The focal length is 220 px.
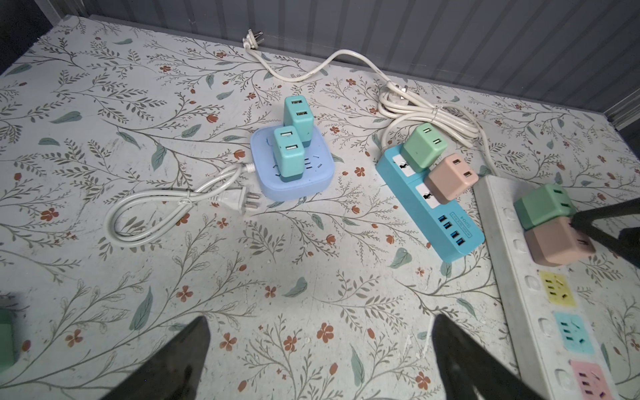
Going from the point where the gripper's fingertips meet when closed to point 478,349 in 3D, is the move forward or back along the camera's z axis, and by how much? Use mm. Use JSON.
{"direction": "back", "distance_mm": 21}

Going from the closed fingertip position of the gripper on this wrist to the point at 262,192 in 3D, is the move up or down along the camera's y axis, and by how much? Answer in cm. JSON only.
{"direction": "up", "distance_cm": 6.0}

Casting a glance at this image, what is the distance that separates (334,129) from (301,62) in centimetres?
16.5

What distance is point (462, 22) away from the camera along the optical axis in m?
0.418

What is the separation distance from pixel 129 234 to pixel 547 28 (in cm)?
73.6

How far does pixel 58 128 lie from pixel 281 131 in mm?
292

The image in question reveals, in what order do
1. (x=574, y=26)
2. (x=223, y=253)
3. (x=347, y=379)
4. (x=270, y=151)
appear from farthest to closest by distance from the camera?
(x=574, y=26), (x=270, y=151), (x=223, y=253), (x=347, y=379)

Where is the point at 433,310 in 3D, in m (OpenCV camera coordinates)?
(0.128, 0.117, 0.254)

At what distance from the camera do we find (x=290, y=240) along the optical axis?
266mm

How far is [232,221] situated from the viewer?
0.870ft

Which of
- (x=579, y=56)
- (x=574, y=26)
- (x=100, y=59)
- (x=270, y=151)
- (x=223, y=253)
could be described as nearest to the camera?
(x=223, y=253)

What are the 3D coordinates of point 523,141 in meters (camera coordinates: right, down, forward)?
(0.386, -0.104, 0.427)

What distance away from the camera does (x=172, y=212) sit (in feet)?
0.831

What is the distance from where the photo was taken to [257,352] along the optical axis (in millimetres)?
211

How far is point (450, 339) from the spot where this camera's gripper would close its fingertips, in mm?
50

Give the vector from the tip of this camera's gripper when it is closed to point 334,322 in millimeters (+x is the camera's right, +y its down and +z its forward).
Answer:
(15, 68, 139)

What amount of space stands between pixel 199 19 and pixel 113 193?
362 millimetres

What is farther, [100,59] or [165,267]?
[100,59]

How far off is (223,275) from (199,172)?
13.0 centimetres

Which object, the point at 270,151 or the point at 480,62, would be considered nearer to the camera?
the point at 270,151

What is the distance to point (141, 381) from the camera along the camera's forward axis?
0.062 meters

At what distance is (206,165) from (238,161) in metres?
0.040

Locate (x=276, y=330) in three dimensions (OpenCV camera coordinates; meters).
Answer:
(-0.043, 0.121, 0.222)

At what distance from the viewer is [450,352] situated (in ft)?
0.266

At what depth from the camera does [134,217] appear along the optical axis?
0.249 metres

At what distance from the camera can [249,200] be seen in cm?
28.1
